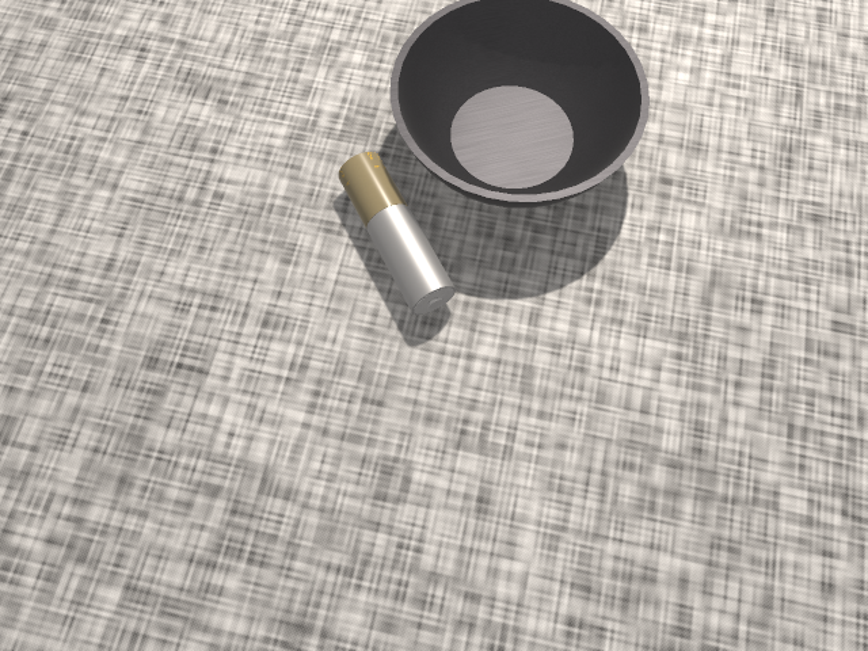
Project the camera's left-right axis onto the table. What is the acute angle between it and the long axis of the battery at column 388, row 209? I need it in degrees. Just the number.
63
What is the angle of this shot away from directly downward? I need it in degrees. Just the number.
22
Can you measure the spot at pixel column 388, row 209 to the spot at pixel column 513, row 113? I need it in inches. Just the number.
3
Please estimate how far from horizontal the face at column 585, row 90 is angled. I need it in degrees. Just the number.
47
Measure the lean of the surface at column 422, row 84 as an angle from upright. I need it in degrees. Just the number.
32
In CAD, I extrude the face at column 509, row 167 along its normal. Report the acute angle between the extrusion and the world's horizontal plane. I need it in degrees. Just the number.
90
